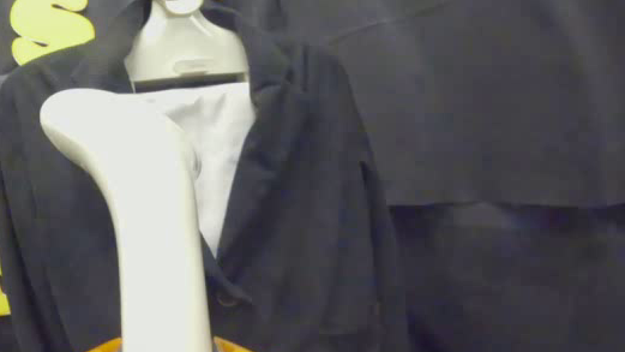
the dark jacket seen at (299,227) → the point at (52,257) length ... 24 cm.
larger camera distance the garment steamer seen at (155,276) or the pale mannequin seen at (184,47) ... The pale mannequin.
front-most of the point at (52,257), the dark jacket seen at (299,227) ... The point at (52,257).
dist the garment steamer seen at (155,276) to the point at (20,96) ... 30 cm.
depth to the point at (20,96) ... 28 cm.
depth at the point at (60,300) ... 27 cm.
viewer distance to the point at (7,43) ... 59 cm.
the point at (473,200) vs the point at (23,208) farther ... The point at (473,200).
